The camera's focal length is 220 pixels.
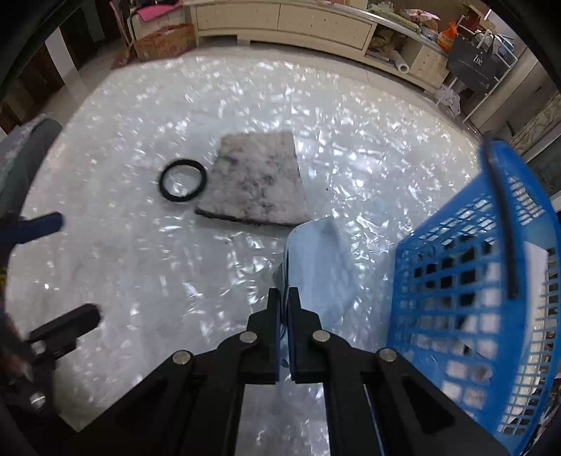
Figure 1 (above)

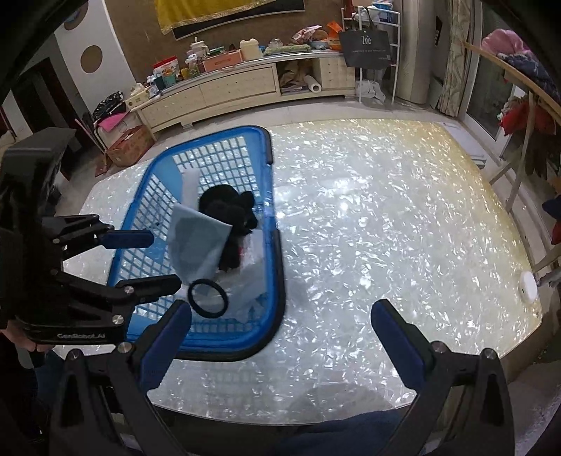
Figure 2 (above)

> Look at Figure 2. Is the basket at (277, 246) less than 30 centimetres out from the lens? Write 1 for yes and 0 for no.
1
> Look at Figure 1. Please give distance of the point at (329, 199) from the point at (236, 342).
13.1 centimetres
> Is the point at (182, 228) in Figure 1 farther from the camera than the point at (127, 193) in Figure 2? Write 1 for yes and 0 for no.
0
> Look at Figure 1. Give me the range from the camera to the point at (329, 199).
16.7 centimetres
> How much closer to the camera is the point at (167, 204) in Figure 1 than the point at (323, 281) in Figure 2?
12.2 centimetres
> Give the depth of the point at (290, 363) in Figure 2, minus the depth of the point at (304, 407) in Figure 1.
10.8 centimetres
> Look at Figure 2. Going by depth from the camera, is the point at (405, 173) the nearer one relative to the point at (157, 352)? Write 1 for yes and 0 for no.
0
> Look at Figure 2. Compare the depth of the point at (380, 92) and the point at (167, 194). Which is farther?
The point at (380, 92)
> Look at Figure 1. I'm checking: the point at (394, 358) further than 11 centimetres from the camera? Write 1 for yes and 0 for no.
0
